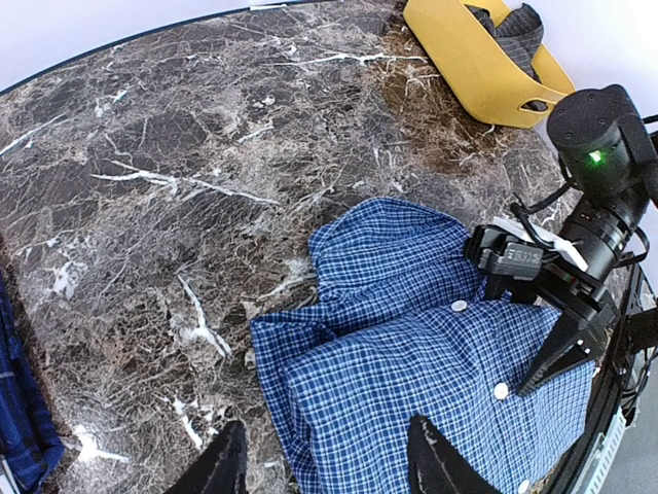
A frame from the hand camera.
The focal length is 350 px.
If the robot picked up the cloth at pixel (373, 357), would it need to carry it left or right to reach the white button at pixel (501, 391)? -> right
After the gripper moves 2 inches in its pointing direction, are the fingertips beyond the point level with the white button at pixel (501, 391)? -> nope
